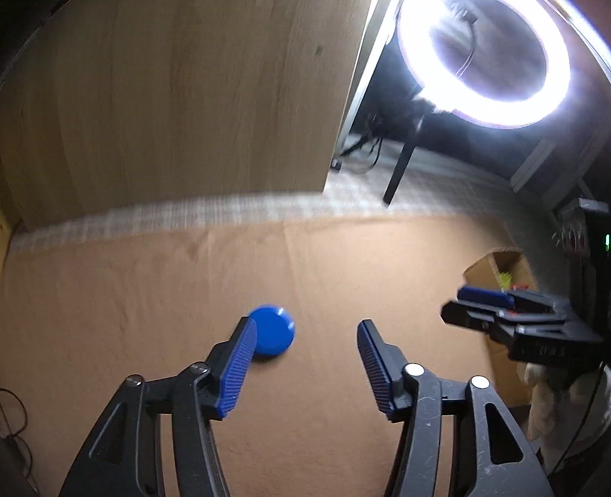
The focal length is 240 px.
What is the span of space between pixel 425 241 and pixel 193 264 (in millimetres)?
326

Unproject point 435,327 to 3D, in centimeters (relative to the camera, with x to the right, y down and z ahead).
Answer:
(16.8, 8.5, 26.3)

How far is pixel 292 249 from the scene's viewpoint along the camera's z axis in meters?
0.28

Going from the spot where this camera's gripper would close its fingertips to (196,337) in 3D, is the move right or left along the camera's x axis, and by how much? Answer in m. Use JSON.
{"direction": "left", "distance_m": 0.104}

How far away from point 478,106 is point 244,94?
0.32 m

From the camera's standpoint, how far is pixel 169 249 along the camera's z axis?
0.24 metres

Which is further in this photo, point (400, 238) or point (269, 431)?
point (400, 238)

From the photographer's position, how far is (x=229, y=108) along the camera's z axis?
0.21 metres

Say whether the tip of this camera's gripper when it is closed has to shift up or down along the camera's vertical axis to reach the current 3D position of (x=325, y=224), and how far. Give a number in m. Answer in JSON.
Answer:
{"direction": "up", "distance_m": 0.082}

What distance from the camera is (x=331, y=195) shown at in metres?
0.34

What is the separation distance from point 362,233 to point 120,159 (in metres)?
0.33

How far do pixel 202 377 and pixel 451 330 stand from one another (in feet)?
1.02

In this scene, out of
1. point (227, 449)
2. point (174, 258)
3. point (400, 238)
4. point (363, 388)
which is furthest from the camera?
point (400, 238)

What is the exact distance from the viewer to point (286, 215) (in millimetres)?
300

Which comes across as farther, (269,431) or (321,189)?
(321,189)

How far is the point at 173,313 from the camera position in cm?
20.6

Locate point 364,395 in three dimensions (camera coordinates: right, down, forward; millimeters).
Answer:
(59, 135, 206)

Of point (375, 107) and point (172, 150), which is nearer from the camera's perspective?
point (172, 150)

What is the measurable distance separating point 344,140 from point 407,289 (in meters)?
0.27

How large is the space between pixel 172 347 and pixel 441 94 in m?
0.48

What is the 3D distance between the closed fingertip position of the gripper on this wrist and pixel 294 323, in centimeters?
10.5

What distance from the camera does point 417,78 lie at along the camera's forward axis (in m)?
0.25

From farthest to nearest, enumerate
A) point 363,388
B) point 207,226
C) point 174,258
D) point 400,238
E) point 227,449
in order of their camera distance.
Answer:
1. point 400,238
2. point 207,226
3. point 174,258
4. point 363,388
5. point 227,449

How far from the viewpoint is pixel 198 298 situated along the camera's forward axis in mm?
221

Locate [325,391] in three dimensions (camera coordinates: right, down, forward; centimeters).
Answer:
(1.9, 12.5, 20.2)

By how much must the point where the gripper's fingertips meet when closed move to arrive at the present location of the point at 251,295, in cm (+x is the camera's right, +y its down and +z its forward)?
(-5.5, 0.0, 10.5)

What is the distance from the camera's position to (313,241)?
28.6 cm
